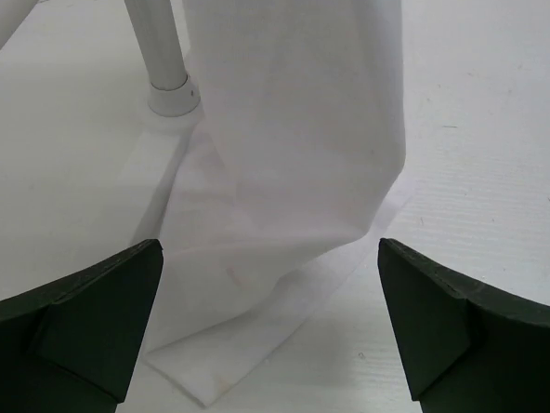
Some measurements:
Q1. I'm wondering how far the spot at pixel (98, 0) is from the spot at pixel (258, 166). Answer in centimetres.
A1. About 33.9 cm.

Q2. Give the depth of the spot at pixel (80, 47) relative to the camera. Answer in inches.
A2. Close to 13.3 in.

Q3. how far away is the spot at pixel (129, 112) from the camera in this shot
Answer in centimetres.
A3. 29.1 cm or so.

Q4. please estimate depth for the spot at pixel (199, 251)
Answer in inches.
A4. The camera is 8.4 in from the spot at pixel (199, 251).

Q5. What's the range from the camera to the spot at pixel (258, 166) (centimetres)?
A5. It's 16.7 cm away.

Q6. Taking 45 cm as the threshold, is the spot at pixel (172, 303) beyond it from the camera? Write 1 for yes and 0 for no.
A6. 0

